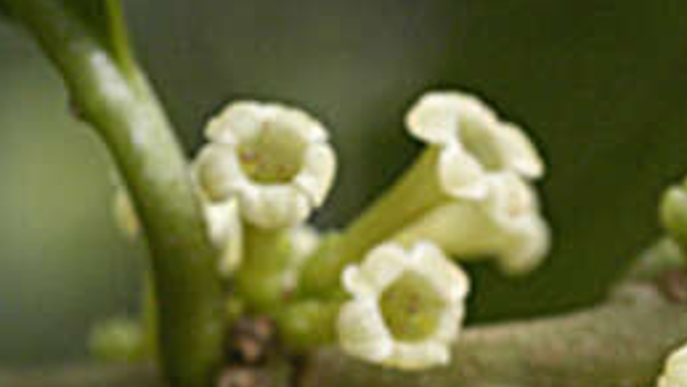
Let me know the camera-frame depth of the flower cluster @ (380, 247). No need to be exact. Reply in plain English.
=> The camera is 10 centimeters from the flower cluster @ (380, 247).
